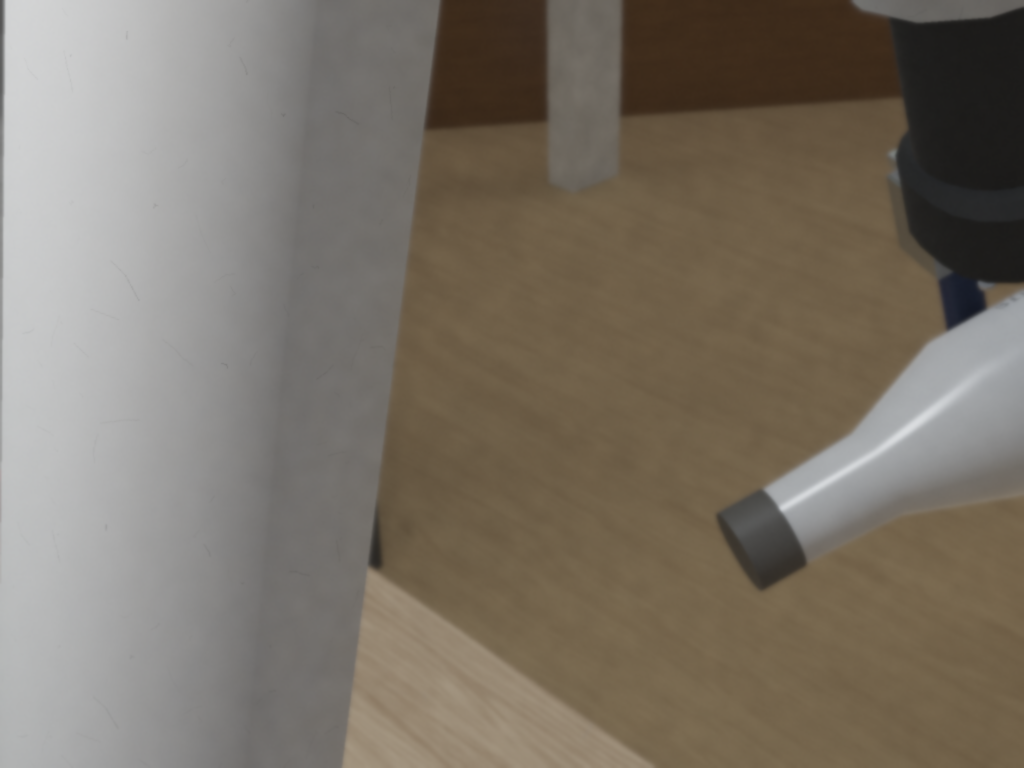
| extra camera distance the point at (890, 667) compared to the point at (54, 140) | 70.9 inches. |
| estimated depth of the point at (994, 709) | 77.3 inches. |
| the point at (137, 343) depth from viewpoint | 9.7 inches. |
| the point at (255, 668) distance from the point at (54, 140) | 4.2 inches. |
| range to the point at (112, 468) | 10.1 inches. |
| sensor-to-point at (299, 503) distance | 10.6 inches. |
| real distance the point at (112, 468) to the point at (890, 667) | 75.8 inches. |
| the point at (255, 668) depth value | 11.0 inches. |
